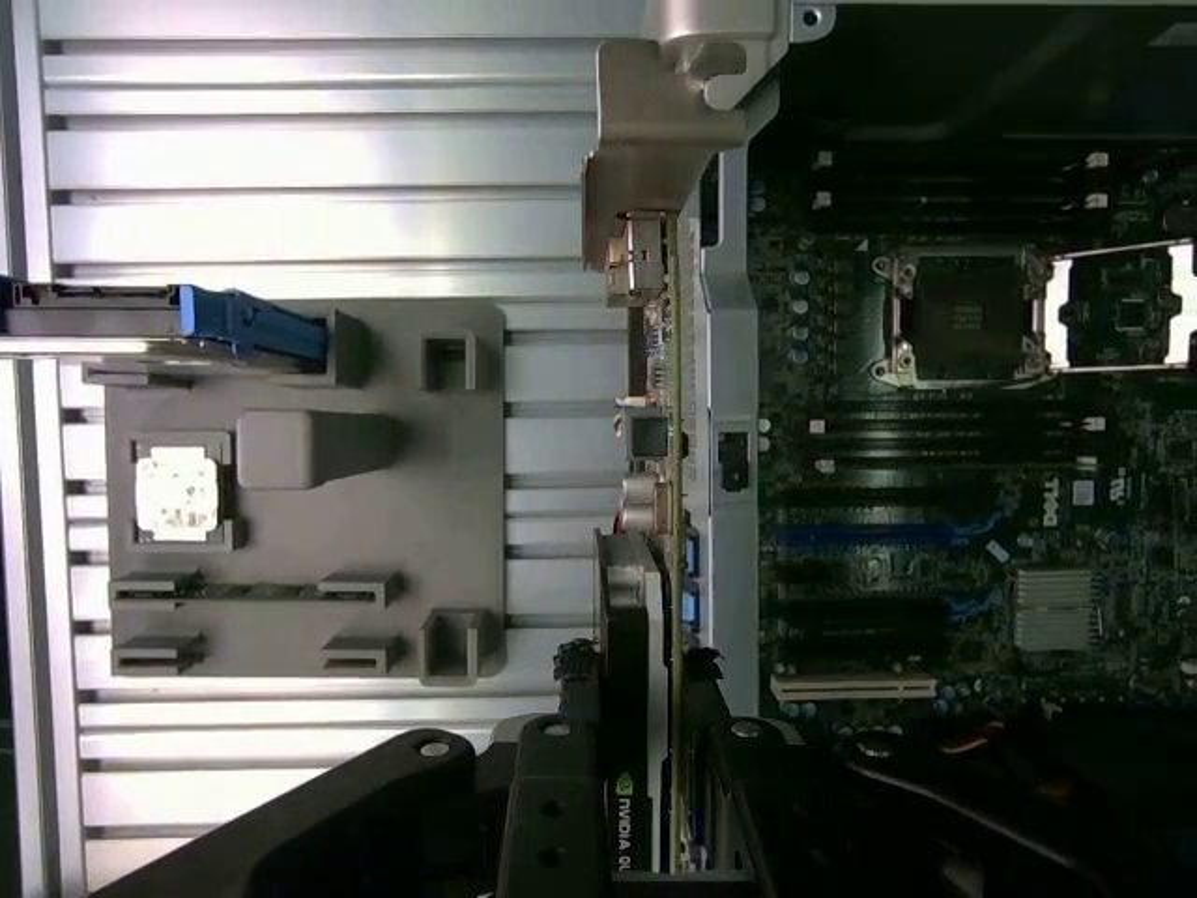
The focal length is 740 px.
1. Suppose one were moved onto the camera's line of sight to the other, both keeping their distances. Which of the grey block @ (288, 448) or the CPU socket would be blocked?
the CPU socket
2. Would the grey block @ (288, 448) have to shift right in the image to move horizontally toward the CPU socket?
yes
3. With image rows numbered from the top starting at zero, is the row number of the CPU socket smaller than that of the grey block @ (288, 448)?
yes
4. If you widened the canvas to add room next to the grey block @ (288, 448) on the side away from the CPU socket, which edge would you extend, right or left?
left
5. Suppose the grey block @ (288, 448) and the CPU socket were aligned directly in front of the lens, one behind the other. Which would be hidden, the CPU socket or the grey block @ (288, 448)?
the CPU socket
